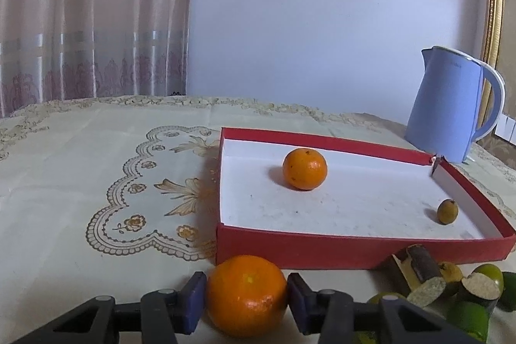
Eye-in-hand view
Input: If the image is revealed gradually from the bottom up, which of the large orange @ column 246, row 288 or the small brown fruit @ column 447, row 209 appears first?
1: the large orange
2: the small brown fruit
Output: 1
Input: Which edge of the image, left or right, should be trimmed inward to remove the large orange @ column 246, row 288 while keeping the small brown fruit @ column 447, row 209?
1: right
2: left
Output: 2
